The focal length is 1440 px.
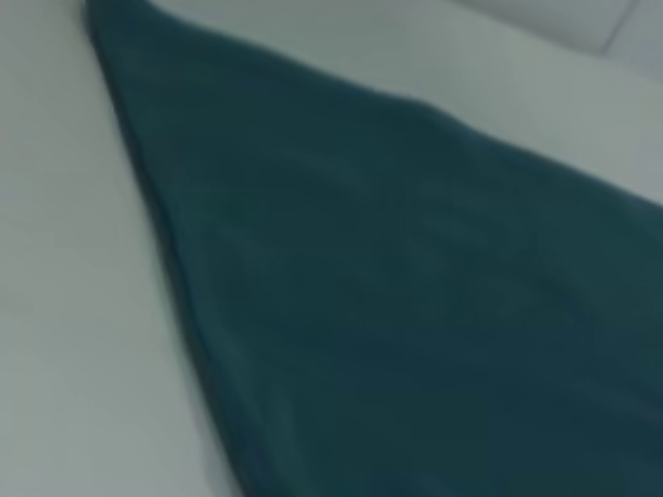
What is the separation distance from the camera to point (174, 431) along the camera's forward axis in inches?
14.24

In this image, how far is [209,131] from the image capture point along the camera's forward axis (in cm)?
54.5

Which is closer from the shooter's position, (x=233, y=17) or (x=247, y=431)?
(x=247, y=431)

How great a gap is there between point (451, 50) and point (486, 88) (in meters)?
0.051

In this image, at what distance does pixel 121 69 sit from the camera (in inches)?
21.89

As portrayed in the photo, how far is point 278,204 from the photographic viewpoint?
1.699 feet

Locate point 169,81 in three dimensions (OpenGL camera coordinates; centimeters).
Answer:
(-6.4, 6.7, -57.2)

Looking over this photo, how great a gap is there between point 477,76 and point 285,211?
343 millimetres

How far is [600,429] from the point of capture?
0.486m

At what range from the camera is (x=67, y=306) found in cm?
38.9

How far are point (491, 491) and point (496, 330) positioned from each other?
0.113 metres

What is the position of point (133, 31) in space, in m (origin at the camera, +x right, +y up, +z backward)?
(-0.082, 0.090, -0.595)

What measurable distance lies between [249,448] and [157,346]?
4.4 centimetres

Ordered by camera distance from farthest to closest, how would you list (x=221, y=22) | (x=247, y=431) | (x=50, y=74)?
(x=221, y=22)
(x=50, y=74)
(x=247, y=431)

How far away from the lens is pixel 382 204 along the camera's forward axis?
56.8cm

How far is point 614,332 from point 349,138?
0.135 meters

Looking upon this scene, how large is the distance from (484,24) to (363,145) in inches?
14.98

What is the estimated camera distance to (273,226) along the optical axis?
50.1cm

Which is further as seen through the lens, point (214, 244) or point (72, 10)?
point (72, 10)

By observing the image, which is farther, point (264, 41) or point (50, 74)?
point (264, 41)

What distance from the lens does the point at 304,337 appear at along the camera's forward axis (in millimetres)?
439

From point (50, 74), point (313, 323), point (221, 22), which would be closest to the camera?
point (313, 323)

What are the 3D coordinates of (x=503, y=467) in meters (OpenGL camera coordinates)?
(0.050, -0.064, -0.428)
